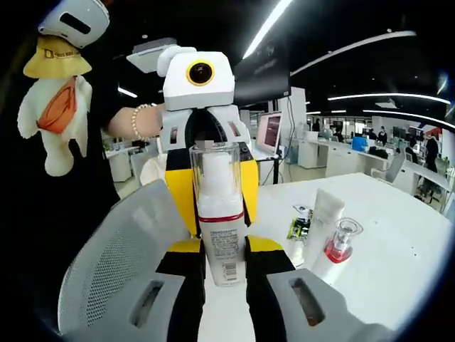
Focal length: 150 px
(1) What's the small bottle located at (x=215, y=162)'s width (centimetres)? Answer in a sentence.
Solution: The small bottle located at (x=215, y=162) is roughly 2.6 cm across.
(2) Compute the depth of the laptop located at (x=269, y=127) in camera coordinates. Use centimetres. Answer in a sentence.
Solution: The range from the camera to the laptop located at (x=269, y=127) is 84.5 cm.
